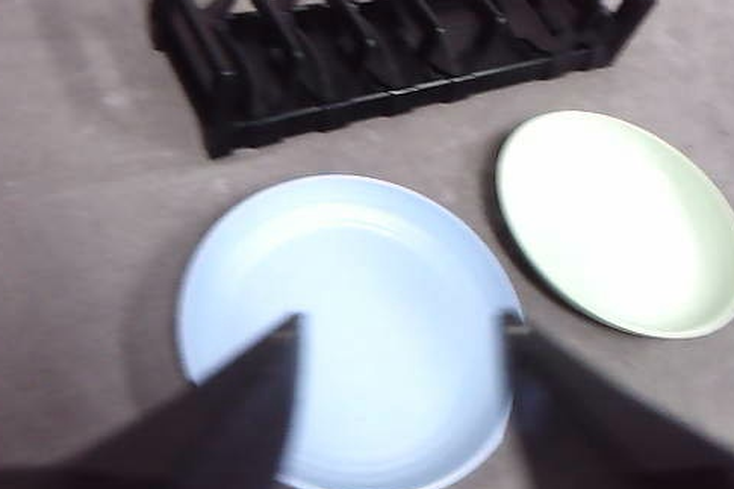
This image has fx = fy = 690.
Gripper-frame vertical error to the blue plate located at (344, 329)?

down 14.6 centimetres

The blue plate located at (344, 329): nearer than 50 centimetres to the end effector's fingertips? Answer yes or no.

yes

